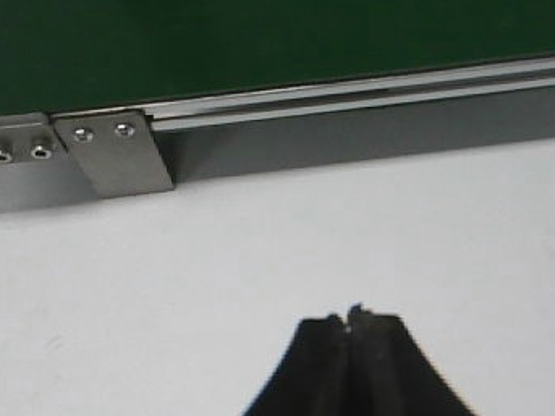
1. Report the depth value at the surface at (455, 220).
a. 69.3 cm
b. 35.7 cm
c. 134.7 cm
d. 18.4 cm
b
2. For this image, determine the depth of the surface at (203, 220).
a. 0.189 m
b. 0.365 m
b
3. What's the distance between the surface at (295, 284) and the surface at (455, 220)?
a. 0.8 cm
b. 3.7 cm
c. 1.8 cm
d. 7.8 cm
d
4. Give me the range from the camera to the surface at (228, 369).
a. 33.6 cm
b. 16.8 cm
a
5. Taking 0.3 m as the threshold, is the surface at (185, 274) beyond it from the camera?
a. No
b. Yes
b
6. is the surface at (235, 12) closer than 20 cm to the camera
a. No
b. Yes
a
